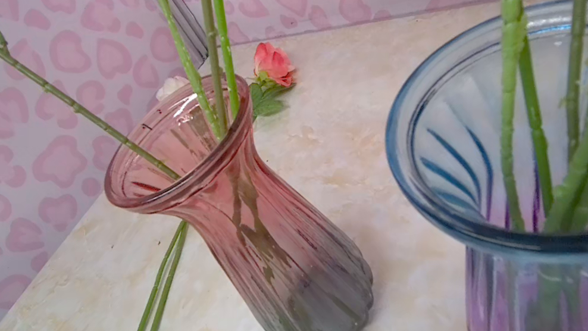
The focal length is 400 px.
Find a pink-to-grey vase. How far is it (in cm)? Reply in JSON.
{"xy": [237, 230], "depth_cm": 24.6}
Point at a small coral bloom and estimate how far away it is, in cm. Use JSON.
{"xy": [273, 63], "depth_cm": 62.0}
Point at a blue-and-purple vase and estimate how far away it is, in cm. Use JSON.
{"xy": [567, 311], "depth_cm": 15.2}
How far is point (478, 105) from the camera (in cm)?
16.4
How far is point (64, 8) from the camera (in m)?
0.720
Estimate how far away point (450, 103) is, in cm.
16.1
